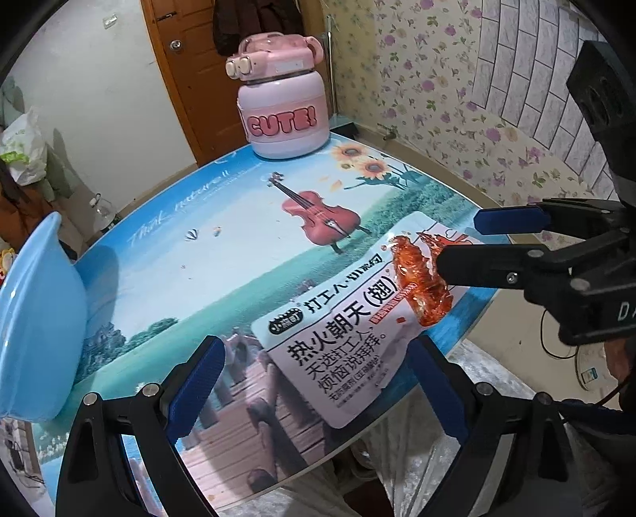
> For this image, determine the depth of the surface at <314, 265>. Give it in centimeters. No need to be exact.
Roughly 16 centimeters.
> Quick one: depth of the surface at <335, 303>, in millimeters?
It's roughly 137 millimeters from the lens.
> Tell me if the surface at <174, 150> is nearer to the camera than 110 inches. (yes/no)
yes
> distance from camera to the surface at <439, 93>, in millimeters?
Roughly 743 millimeters from the viewpoint.
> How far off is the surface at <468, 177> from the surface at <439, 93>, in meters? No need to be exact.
I get 0.40 meters.
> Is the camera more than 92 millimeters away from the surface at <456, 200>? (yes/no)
yes
